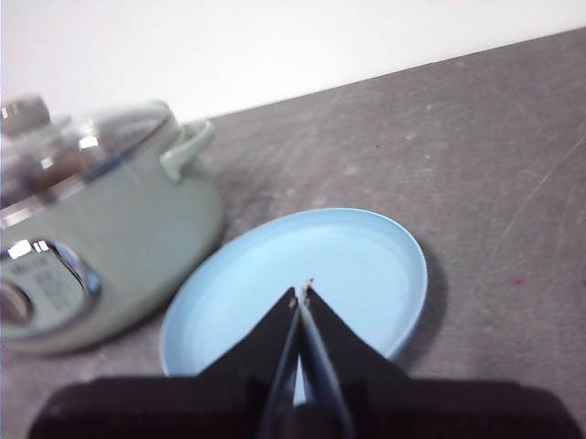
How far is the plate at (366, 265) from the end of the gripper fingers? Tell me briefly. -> Distance is 19.9 cm.
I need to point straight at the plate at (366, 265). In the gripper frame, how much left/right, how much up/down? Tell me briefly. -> Go 5.3 cm right and 8.0 cm down.
